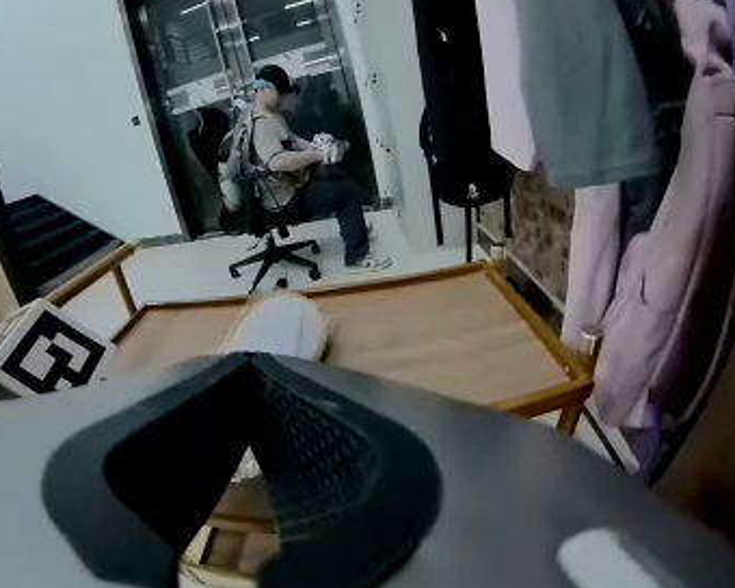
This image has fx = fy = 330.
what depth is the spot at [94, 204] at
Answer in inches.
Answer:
Its depth is about 102.7 in.
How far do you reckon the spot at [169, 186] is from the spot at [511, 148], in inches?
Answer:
That's roughly 123.9 in.
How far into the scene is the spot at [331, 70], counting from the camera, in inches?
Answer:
94.8 in from the camera.
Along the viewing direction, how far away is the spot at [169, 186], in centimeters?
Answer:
Somewhere near 263.2 cm.
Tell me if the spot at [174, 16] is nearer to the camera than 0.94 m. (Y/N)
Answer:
N
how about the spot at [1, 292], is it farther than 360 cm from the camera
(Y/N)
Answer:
N
